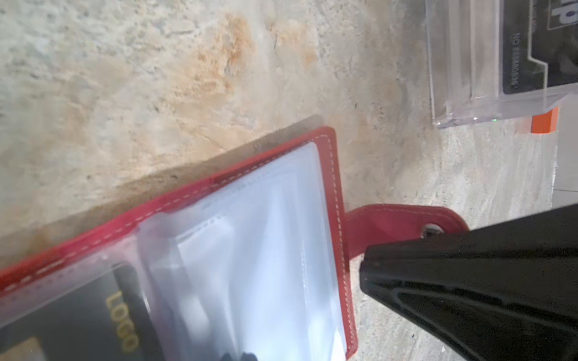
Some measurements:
Between the point at [568, 41] and the point at [250, 239], the one that comes first in depth is the point at [250, 239].
The point at [251, 163] is at a depth of 10.2 centimetres.
Comparing the point at [141, 94] and the point at [375, 127], the smaller distance from the camera belongs to the point at [141, 94].
Looking through the camera, the point at [271, 211] is about 10.5 centimetres away.
In camera coordinates, the point at [521, 156] has a depth of 39.0 centimetres.
In the real scene, the point at [568, 41] and the point at [250, 239] are separated by 20.7 centimetres, point to point.
